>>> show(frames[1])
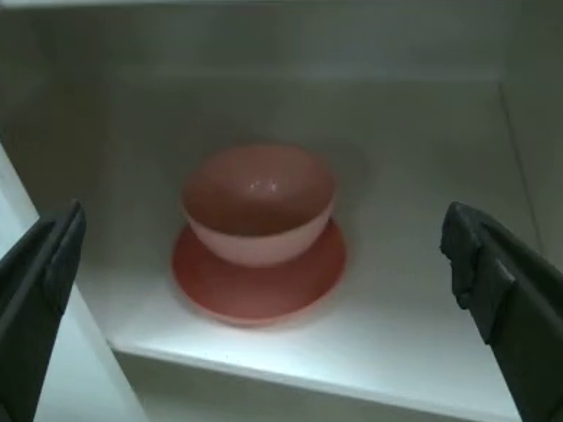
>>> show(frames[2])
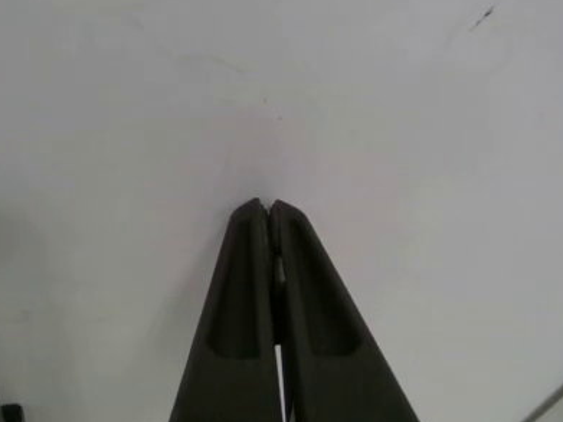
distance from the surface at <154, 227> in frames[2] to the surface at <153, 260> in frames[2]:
1.0cm
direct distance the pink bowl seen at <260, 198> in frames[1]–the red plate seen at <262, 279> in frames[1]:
10.1cm
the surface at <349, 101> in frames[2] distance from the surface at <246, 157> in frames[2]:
3.0cm
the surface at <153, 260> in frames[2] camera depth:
12.4cm
